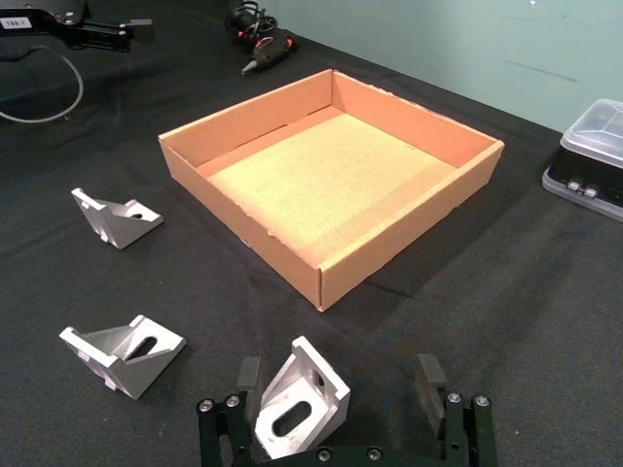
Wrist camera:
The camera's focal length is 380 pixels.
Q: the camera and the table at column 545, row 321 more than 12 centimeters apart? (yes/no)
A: yes
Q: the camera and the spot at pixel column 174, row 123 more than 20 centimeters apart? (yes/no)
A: yes
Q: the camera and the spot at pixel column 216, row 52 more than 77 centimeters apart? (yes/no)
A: no
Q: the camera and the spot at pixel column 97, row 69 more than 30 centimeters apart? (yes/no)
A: yes
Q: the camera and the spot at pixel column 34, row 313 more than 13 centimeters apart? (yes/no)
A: yes
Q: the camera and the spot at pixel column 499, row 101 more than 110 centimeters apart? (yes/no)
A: no
